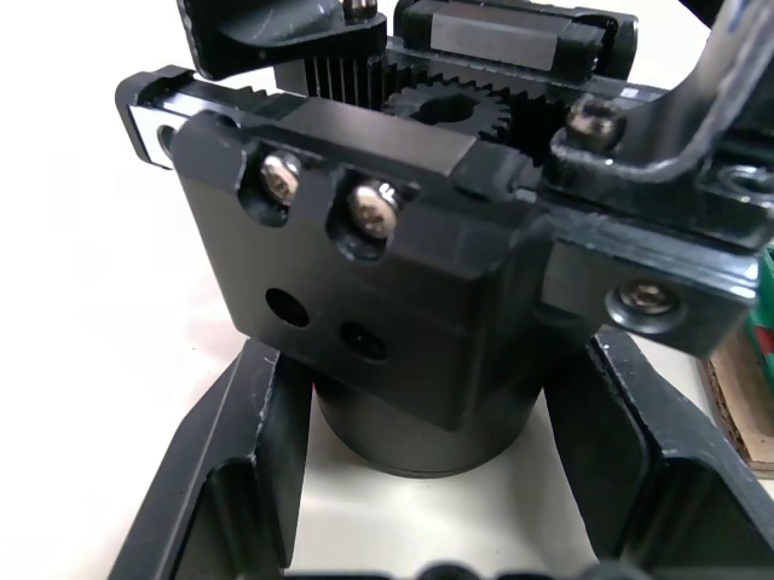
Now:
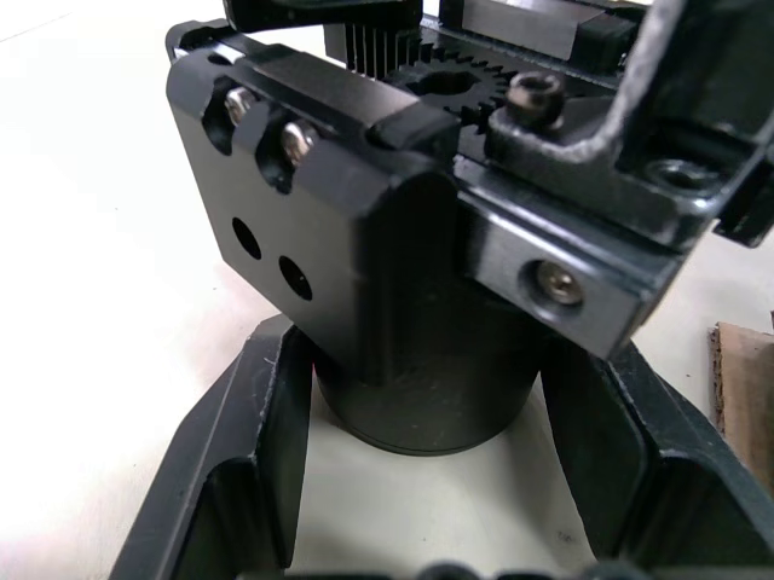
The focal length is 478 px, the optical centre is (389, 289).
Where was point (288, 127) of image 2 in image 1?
[359, 190]
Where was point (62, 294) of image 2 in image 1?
[18, 406]
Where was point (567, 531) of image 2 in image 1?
hidden
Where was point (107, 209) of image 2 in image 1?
[39, 294]
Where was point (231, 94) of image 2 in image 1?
[269, 161]
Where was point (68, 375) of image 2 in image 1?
[62, 500]
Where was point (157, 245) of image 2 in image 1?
[118, 323]
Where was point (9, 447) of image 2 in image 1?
out of view
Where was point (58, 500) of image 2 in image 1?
out of view
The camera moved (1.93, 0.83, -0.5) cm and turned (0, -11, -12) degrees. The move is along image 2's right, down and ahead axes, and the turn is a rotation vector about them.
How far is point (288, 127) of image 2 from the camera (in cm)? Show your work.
In image 1: (359, 190)
Lens distortion: small
With the camera's turn undone = (359, 190) rotated by (0, 11, 12) degrees = (472, 195)
Shift in x = 472 − 288 = 184 px
Pixels from centre = 472 − 389 = 83 px
Depth = (focal length × move right − pixels from centre × move ahead) / shift = (478 × 1.93 − 83 × (-0.5)) / 184 = (922.54 − (-41.5)) / 184 = 964.04 / 184 = 5.2 cm
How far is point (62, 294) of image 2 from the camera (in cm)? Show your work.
In image 1: (18, 406)
Lens distortion: too large to triangulate
Depth ≈ 11.2 cm
